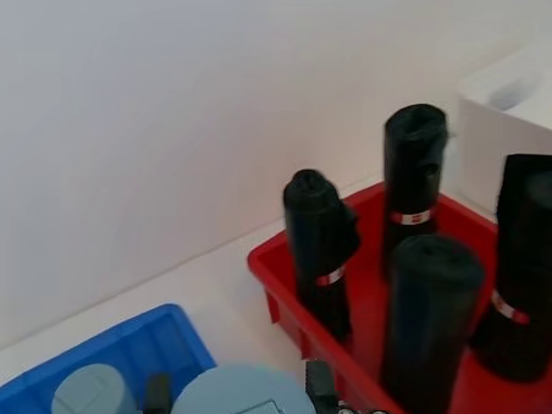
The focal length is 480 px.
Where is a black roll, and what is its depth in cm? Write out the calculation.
Pixel: (435, 274)
Endpoints: (388, 324), (464, 345)
Size in the image = sqrt((464 - 388)^2 + (345 - 324)^2) = 79 px
Actual size ≈ 4.0 cm
Distance = focal length * actual size / size in the image = 480 * 4.0 / 79 = 24.3 cm
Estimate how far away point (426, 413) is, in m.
0.291
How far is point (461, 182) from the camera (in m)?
0.497
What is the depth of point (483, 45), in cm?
53.9
